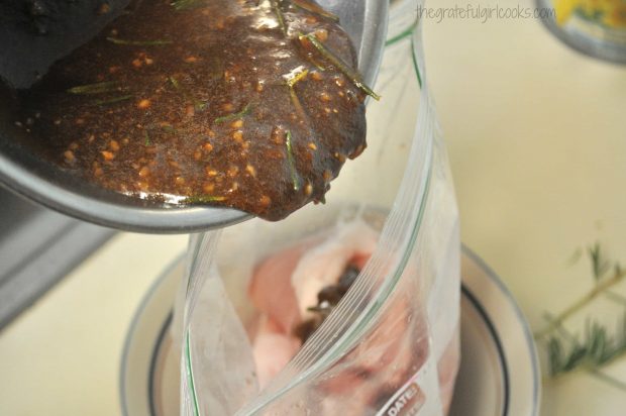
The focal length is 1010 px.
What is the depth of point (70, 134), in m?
0.277
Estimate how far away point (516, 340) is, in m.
0.357
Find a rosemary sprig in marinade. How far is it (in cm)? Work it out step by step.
Pixel: (339, 64)
Opposite edges: (299, 33), (379, 99)
Span in the image = √((379 − 299)² + (99 − 33)²) = 104 px
Real span ≈ 3.0 cm
Distance from the camera = focal length × real span / span in the image = 1010 × 3.0 / 104 = 29.1 cm
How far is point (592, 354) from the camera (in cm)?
37.0
